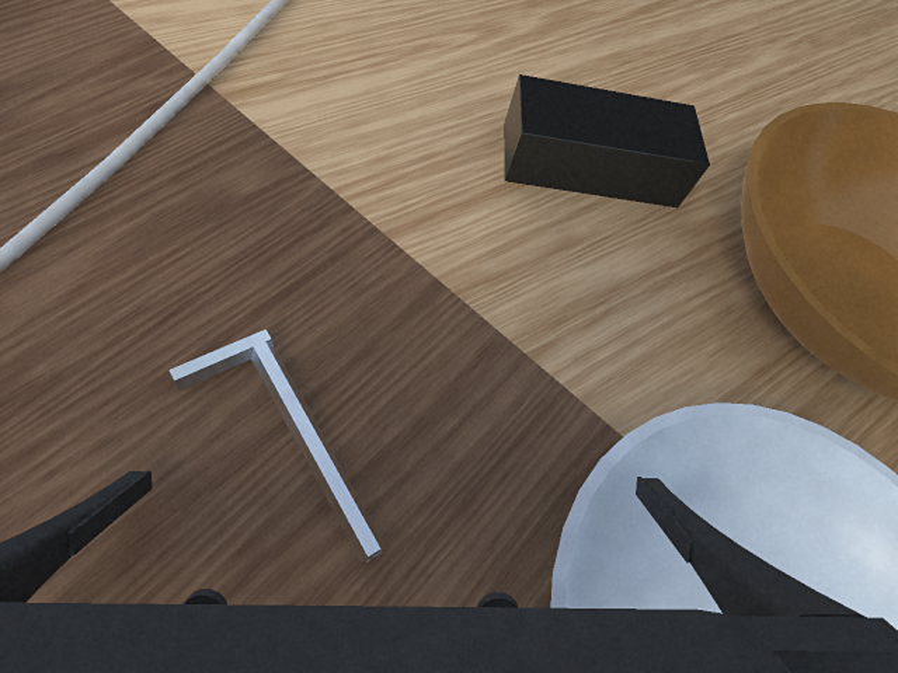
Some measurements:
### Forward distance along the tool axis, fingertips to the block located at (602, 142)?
about 7.3 centimeters

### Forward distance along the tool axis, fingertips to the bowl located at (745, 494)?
about 1.8 centimeters

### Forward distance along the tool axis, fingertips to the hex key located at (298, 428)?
about 1.3 centimeters

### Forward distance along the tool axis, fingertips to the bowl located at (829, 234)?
about 9.1 centimeters

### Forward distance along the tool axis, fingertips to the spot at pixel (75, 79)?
about 8.1 centimeters

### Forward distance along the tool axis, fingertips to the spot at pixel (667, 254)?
about 7.7 centimeters

